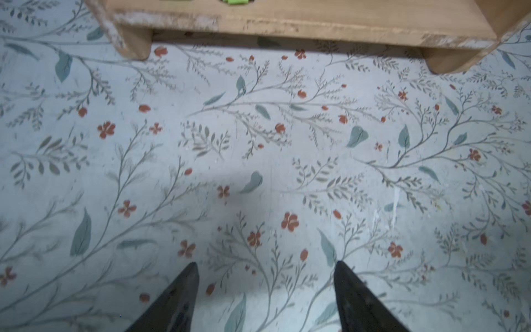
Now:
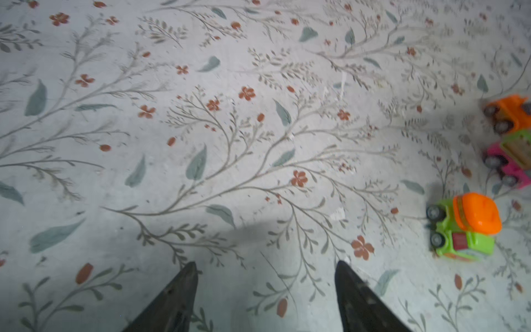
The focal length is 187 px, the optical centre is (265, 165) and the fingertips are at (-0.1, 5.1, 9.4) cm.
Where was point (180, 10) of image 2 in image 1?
[223, 111]
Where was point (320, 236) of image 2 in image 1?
out of view
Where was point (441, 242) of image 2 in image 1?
out of view
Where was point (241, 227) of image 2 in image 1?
out of view
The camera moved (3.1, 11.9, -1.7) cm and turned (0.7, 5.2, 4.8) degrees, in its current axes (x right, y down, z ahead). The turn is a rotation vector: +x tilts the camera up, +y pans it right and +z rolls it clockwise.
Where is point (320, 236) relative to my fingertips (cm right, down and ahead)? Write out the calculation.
Same point in image 1: out of view, so can't triangulate
Estimated depth: about 15.3 cm
Right of the camera: about 4.5 cm
Down from the camera: about 5.4 cm
Offset = (right, down, depth) - fingertips = (4.5, 5.4, 15.3) - (-0.1, 5.1, 9.4) = (4.6, 0.3, 5.9) cm
Is that point where the fingertips would close? no
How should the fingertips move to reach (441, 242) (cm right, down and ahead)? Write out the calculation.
Same point in image 1: out of view, so can't triangulate
Estimated depth: about 15.8 cm
Right of the camera: about 14.9 cm
Down from the camera: about 6.1 cm
Offset = (right, down, depth) - fingertips = (14.9, 6.1, 15.8) - (-0.1, 5.1, 9.4) = (15.0, 1.0, 6.4) cm
Is that point where the fingertips would close? no
